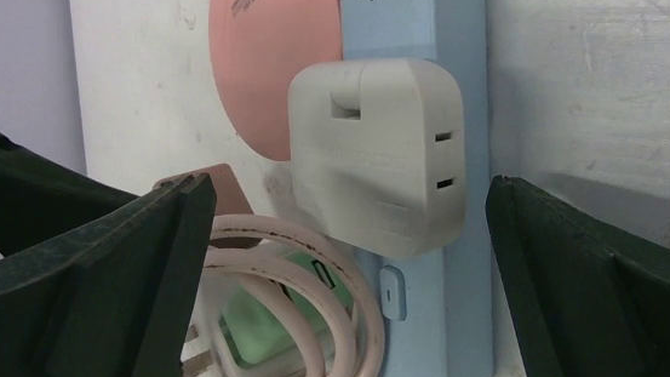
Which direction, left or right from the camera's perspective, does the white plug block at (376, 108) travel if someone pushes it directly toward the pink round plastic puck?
left
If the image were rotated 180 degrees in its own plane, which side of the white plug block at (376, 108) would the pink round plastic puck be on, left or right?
right
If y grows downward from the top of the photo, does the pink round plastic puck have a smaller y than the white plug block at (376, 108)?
yes
